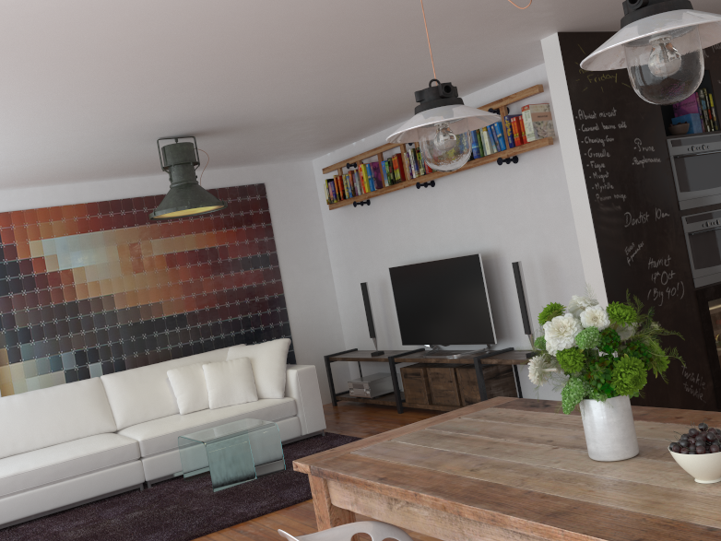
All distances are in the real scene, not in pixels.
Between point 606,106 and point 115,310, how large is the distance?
454 cm

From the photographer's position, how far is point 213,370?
6.61 m

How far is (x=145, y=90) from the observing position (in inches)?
175

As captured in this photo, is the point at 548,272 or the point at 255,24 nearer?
the point at 255,24

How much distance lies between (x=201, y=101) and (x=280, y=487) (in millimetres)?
2512

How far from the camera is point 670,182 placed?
5.29 meters

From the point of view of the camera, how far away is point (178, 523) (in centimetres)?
490

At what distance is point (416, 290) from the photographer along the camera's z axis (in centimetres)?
704

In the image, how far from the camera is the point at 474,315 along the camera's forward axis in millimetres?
6457

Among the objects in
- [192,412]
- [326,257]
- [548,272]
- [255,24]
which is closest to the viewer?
[255,24]

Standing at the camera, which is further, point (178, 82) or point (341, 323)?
point (341, 323)

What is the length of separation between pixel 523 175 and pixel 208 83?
2.57 metres

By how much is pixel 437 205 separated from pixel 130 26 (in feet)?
13.0

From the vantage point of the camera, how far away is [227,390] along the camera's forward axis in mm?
6539

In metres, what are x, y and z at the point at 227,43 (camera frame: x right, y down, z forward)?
(-0.64, -1.08, 3.85)

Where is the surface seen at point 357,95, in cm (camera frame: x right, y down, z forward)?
(-2, -121, 563)

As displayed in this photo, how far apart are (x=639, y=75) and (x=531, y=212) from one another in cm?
417

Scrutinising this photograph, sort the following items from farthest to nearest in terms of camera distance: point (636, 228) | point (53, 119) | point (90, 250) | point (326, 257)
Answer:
1. point (326, 257)
2. point (90, 250)
3. point (636, 228)
4. point (53, 119)

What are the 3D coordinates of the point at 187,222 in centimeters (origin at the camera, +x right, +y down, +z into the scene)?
(-165, -46, 772)

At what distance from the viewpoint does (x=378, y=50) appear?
4508 millimetres

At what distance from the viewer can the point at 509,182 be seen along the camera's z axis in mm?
6174

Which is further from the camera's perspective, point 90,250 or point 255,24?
point 90,250

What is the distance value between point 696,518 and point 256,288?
21.6ft
